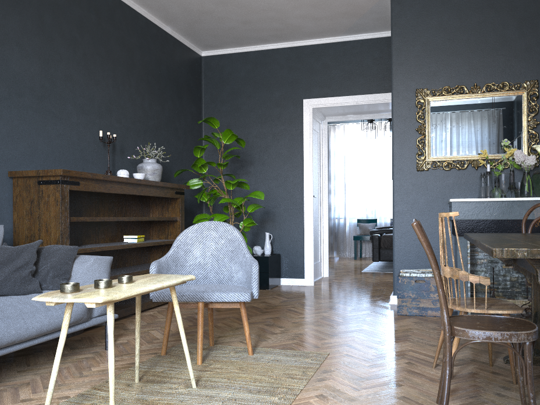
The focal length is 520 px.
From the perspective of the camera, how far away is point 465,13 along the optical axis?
15.6 ft

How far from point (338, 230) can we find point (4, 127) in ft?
25.9

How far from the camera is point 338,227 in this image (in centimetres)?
1075

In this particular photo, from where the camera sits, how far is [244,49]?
6.62m

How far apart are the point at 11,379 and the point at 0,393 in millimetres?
225

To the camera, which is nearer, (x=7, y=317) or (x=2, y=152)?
(x=7, y=317)

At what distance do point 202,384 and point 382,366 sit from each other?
0.99 meters

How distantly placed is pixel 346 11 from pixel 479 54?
1505mm

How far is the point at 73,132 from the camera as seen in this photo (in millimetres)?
4349

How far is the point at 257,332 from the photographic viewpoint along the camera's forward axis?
371 cm

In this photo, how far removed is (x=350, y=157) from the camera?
35.1ft

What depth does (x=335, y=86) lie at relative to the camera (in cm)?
626

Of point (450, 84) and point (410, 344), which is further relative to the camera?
point (450, 84)

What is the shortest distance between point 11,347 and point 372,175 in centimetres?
887

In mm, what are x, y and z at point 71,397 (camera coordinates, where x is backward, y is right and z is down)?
(-2393, -925, 906)

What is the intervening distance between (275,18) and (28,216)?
3.41 meters

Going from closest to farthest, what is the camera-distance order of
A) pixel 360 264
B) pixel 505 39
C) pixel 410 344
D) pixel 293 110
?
pixel 410 344 < pixel 505 39 < pixel 293 110 < pixel 360 264

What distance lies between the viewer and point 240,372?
8.95 ft

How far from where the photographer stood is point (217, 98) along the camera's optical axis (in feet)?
22.1

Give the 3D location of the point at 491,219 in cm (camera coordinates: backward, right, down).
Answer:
(-409, 177, 14)

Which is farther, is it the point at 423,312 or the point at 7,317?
the point at 423,312

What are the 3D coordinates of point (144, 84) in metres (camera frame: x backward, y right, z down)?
(-5.44, -1.31, -1.23)

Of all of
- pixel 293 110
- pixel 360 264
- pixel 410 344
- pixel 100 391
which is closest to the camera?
pixel 100 391
